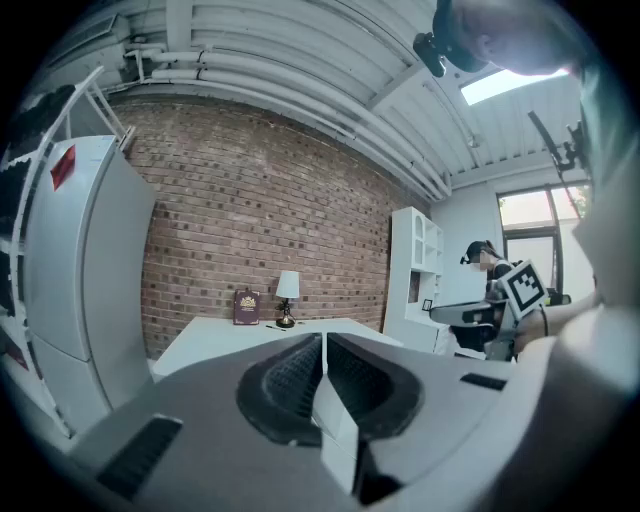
**Question:** What's the z-distance of the surface at (x=341, y=130) from the camera?
A: 0.80 m B: 1.88 m C: 1.23 m D: 0.52 m
**Answer:** C

**Question:** Could you estimate how much farther the surface at (x=442, y=240) is from the camera than the surface at (x=334, y=202)?
A: 0.93 m B: 0.53 m C: 0.30 m D: 0.17 m
**Answer:** B

**Question:** Find the distance between the surface at (x=334, y=202) and the surface at (x=325, y=142).
A: 0.67 m B: 0.37 m
**Answer:** A

**Question:** Pick the farther one: the surface at (x=390, y=327) or the surface at (x=307, y=319).
A: the surface at (x=390, y=327) B: the surface at (x=307, y=319)
**Answer:** A

